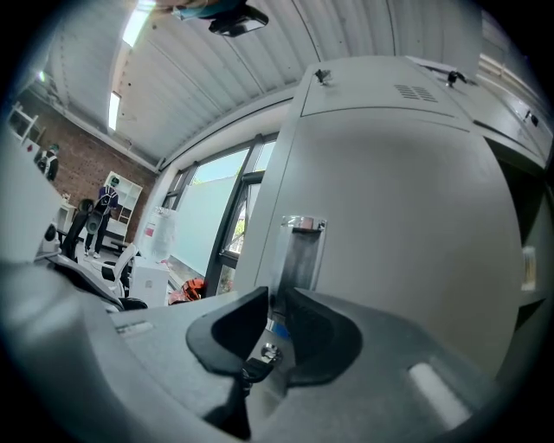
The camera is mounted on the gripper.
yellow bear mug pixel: Not in this picture.
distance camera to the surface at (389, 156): 10 cm.
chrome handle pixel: (302, 251)
